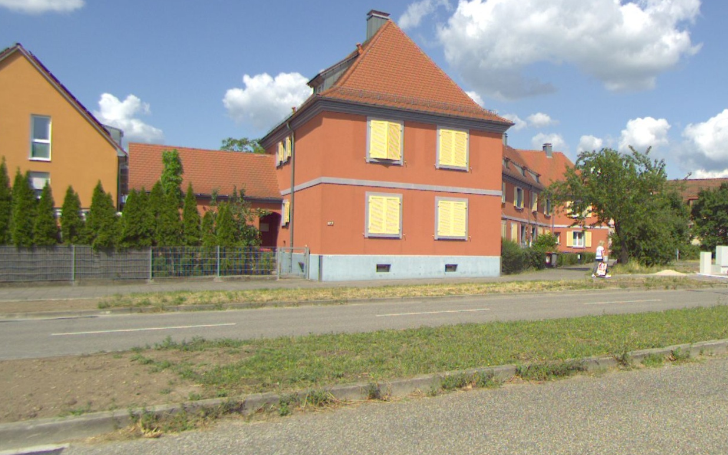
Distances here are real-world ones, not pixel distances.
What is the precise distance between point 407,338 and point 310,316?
4984 mm

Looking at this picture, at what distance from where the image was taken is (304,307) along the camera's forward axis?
1412cm

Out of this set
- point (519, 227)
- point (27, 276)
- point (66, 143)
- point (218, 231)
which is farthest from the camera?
point (519, 227)

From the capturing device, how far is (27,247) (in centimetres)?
1942

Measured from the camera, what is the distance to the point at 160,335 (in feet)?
31.3

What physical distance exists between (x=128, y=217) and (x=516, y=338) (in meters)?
16.1

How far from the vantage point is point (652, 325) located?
326 inches

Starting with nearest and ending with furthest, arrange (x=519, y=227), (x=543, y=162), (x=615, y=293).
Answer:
(x=615, y=293)
(x=519, y=227)
(x=543, y=162)

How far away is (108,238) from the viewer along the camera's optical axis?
66.1 ft

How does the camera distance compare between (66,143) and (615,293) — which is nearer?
(615,293)

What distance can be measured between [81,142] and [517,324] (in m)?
30.5

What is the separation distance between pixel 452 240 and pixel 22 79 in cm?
2394

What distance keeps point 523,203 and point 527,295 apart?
3015 cm

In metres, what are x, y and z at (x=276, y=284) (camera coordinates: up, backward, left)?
(-1.64, -17.84, 2.57)

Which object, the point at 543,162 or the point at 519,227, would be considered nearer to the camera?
the point at 519,227

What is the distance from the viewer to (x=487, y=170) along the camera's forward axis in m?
24.1

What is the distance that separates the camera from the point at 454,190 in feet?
76.9

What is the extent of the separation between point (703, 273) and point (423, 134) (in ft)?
48.5

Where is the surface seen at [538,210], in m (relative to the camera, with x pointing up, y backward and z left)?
(1.41, -49.54, -15.33)

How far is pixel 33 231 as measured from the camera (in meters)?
19.4

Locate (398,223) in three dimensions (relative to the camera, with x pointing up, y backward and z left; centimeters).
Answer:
(16, -2248, -137)

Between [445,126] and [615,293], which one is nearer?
[615,293]

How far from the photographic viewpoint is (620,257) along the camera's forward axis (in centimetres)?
2946
